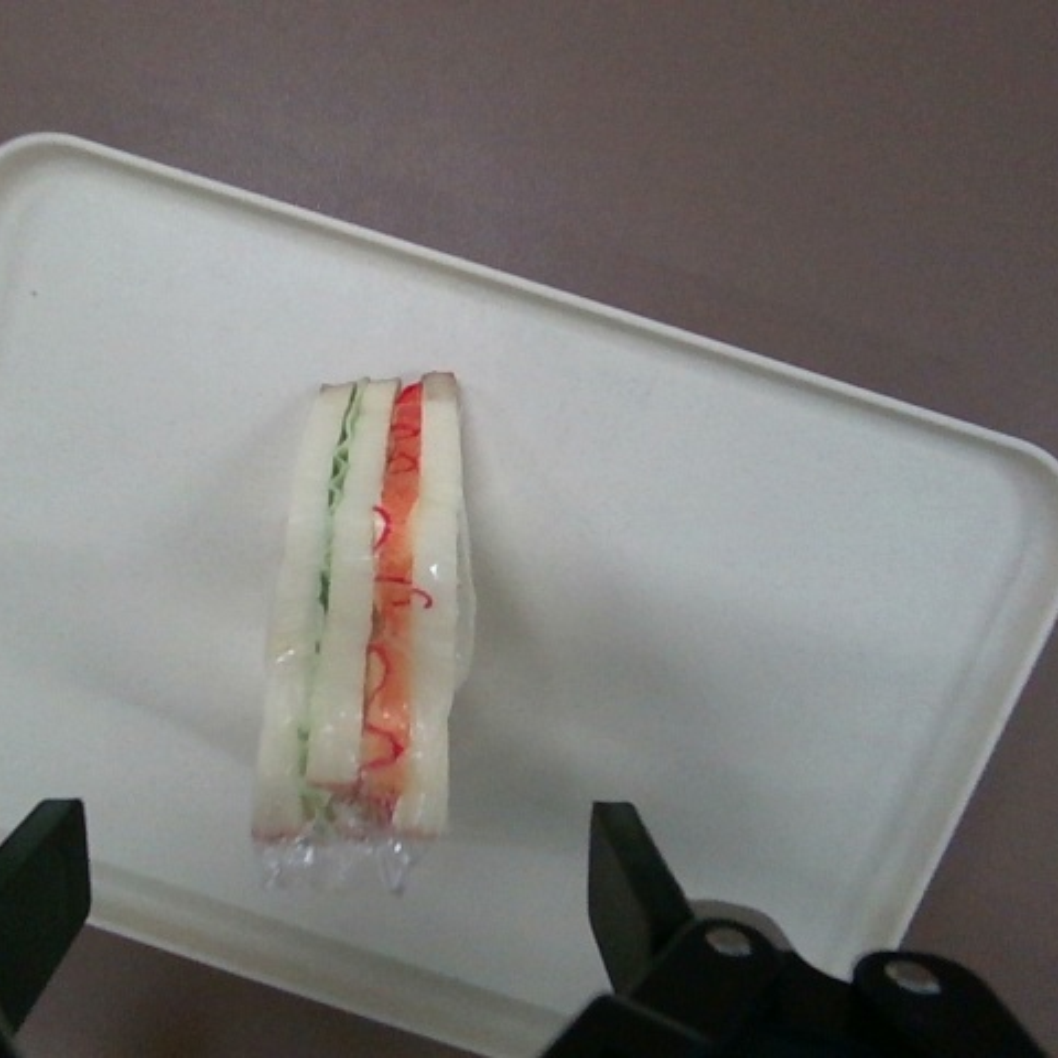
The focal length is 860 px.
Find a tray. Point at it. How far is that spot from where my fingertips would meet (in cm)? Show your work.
Where the fingertips would meet: at (345, 814), depth ≈ 16.3 cm
Tray: at (735, 594), depth ≈ 28.5 cm
Ahead = object depth - fingertip depth = 28.5 - 16.3 = 12.2 cm
Right of the fingertips ≈ 12.1 cm
Down from the fingertips ≈ -3.5 cm
Total distance = sqrt(ahead^2 + right^2 + down^2) = sqrt(12.2^2 + 12.1^2 + (-3.5)^2) = 17.5 cm
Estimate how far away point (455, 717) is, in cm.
30.0
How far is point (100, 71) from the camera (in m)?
0.275
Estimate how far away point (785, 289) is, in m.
0.269
